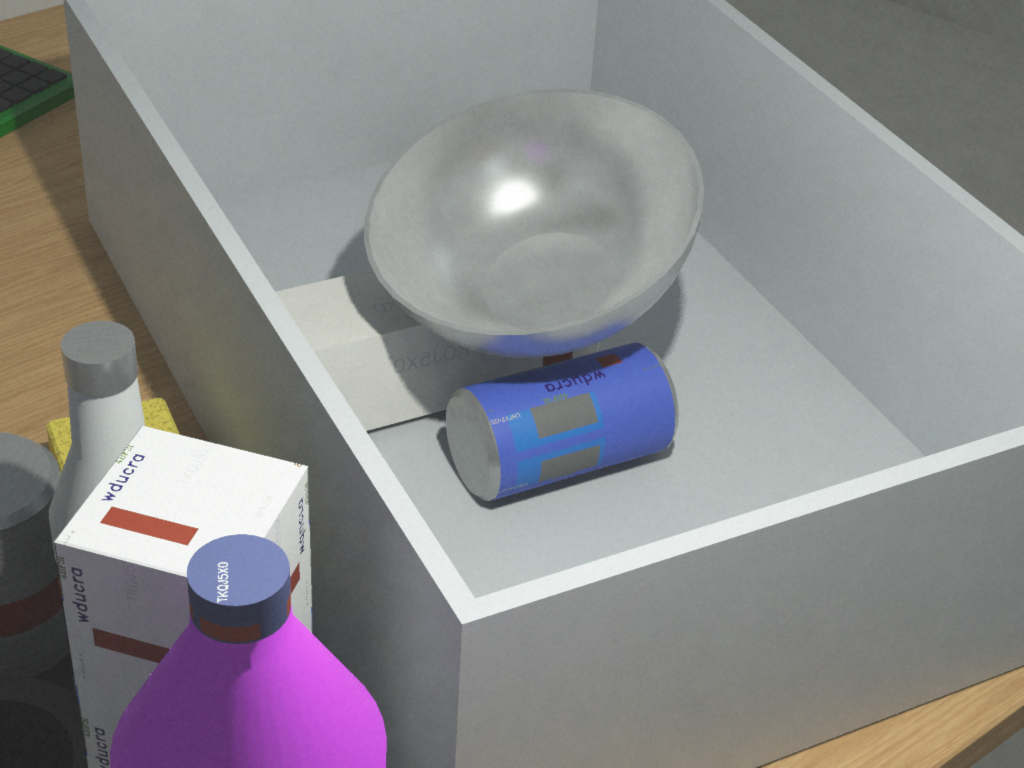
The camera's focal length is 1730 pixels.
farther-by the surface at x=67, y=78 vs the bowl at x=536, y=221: 11.3 inches
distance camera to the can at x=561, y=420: 38.0 inches
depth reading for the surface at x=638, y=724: 30.8 inches
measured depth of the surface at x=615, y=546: 38.1 inches
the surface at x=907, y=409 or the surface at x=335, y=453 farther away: the surface at x=907, y=409
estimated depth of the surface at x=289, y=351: 32.2 inches
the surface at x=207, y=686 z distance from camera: 20.2 inches
